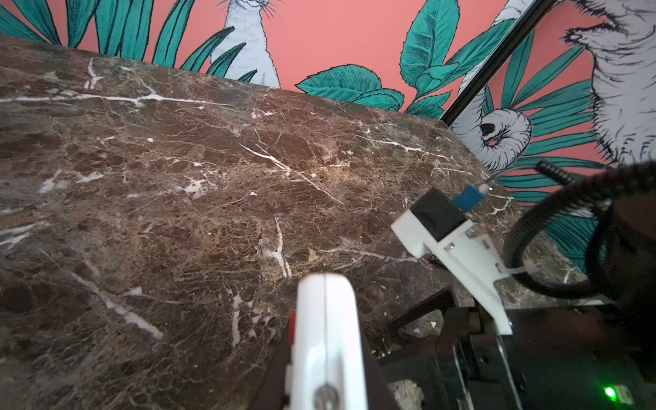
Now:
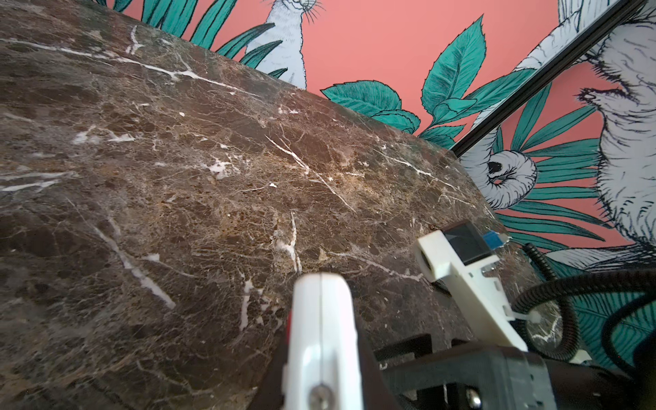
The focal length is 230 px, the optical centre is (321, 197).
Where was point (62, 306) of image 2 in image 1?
[47, 358]
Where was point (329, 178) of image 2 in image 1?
[312, 175]
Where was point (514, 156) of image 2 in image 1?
[506, 114]
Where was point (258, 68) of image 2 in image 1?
[227, 75]
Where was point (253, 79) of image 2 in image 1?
[222, 88]
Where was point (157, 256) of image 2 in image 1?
[139, 290]
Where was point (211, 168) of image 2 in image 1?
[186, 189]
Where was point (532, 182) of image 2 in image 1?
[528, 137]
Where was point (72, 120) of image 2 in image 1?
[37, 169]
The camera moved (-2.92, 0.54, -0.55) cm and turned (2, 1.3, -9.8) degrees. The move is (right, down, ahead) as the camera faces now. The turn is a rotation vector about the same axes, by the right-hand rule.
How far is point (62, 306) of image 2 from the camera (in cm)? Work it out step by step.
In image 1: (47, 358)
Lens distortion: small, but non-square pixels can throw off triangulation
Depth by eye ~ 14.7 cm
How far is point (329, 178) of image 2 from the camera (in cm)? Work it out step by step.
In image 1: (312, 175)
Lens distortion: small
With the camera's turn undone = (312, 175) rotated by (-2, -1.3, 9.8) degrees = (310, 181)
Shift in x = 310 - 329 = -19 px
Pixels from centre = 310 - 321 = -11 px
Depth = (focal length * move right - pixels from centre * move ahead) / shift = (230 * (-2.92) - (-11) * (-0.55)) / (-19) = (-671.6 - 6.05) / (-19) = -677.65 / (-19) = 35.7 cm
